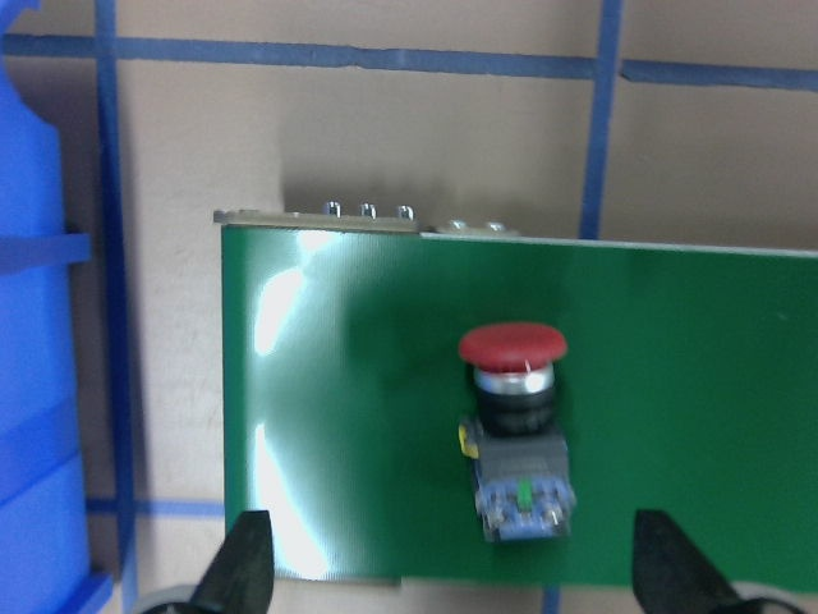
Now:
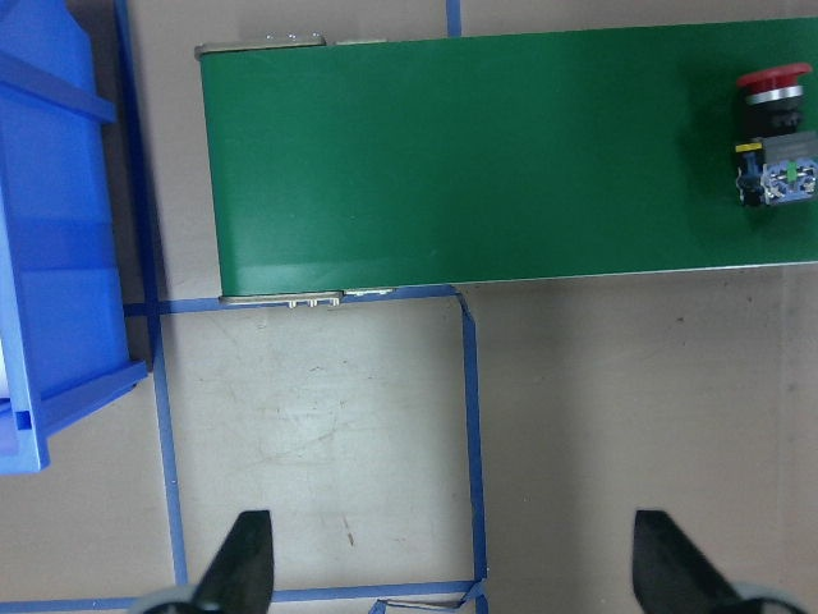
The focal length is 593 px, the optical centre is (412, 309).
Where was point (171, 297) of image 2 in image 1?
[153, 495]
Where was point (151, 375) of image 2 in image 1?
[119, 589]
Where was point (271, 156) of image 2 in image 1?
[315, 384]
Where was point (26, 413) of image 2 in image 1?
out of view
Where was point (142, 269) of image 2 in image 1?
[114, 455]
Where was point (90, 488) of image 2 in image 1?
out of view
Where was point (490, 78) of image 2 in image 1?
[661, 305]
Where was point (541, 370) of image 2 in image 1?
out of view
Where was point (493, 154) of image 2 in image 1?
[649, 414]
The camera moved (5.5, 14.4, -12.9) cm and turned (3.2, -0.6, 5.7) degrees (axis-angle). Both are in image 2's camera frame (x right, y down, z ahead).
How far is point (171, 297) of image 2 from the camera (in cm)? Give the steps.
Same point in image 1: (153, 495)
Lens distortion: small
With the camera's turn undone = (153, 495) rotated by (-3.2, 0.6, -5.7) degrees = (177, 556)
Shift in y = 556 - 297 = 259 px
Pixels from centre = 556 - 309 = 247 px
Depth = (focal length * move down - pixels from centre * move ahead) / shift = (593 * 14.4 - 247 * (-12.9)) / 259 = (8539.2 - (-3186.3)) / 259 = 11725.5 / 259 = 45.3 cm
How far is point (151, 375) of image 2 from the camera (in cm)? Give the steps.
Same point in image 1: (119, 589)
Lens distortion: small
With the camera's turn undone = (119, 589) rotated by (-3.2, 0.6, -5.7) degrees = (150, 658)
Shift in y = 658 - 375 = 283 px
Pixels from centre = 658 - 309 = 349 px
Depth = (focal length * move down - pixels from centre * move ahead) / shift = (593 * 14.4 - 349 * (-12.9)) / 283 = (8539.2 - (-4502.1)) / 283 = 13041.3 / 283 = 46.1 cm
